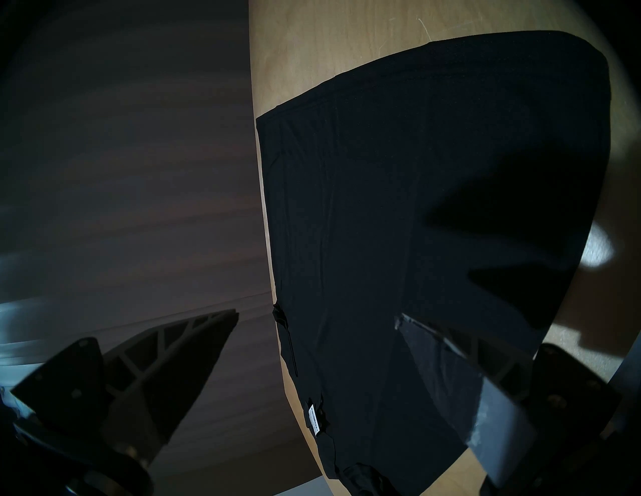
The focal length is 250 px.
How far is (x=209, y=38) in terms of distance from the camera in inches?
29.84

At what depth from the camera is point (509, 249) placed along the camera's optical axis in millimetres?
110

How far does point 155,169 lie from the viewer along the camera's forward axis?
2.876ft

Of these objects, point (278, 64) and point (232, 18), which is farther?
point (232, 18)

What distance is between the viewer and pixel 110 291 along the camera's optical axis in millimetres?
970

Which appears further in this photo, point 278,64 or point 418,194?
point 278,64

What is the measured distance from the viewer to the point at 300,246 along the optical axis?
1.272 feet

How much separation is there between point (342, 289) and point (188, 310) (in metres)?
1.15

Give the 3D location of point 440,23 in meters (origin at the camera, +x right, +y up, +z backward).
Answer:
(0.069, 0.125, -0.110)

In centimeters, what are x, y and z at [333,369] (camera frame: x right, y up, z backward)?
(2.6, -19.0, -36.3)

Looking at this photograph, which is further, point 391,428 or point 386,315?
point 391,428

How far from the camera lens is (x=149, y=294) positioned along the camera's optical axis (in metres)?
1.06

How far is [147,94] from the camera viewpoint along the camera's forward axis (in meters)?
0.75

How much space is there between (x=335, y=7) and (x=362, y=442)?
0.52 m

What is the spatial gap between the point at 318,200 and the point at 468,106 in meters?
0.20

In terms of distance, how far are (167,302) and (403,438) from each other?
1199 millimetres

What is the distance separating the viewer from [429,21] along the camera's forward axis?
0.12 metres

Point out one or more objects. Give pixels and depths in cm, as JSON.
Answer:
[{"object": "hem", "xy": [427, 57], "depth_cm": 12.4}]
